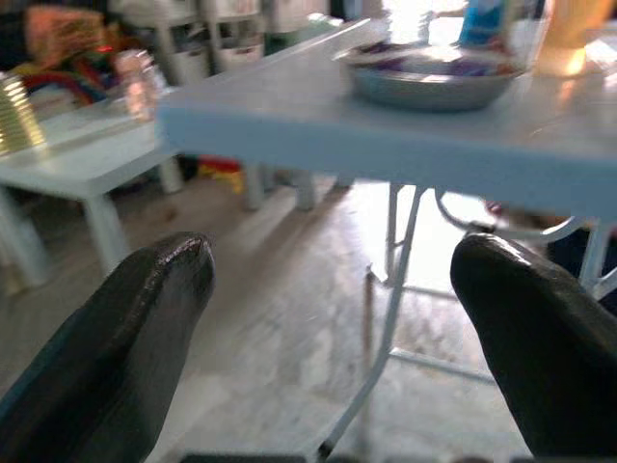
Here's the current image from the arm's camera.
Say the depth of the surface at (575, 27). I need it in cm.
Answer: 40.2
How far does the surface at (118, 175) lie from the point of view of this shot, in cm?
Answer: 92.3
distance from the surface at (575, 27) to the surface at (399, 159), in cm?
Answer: 28.0
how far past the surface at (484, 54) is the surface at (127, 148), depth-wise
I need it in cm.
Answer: 64.7
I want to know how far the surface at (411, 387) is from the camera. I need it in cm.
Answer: 94.1
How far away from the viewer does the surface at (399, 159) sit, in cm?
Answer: 29.3
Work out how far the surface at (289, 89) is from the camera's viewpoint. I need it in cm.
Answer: 40.3
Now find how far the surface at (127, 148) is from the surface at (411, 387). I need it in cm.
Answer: 93.0
